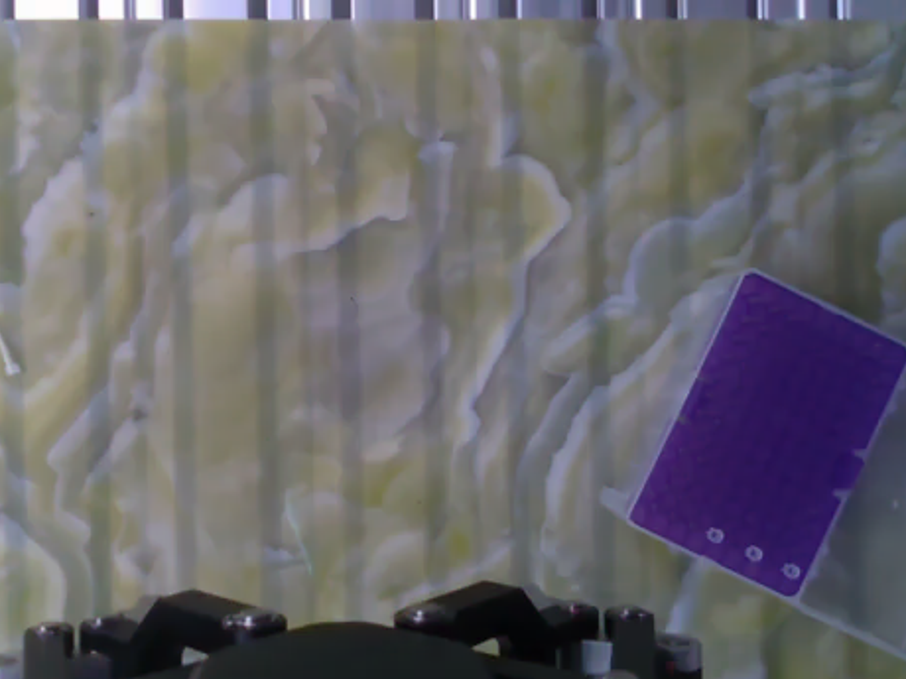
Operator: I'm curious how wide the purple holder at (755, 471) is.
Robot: 0.080 meters
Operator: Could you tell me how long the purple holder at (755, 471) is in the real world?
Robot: 0.118 meters
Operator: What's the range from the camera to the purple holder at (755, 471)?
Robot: 0.376 meters
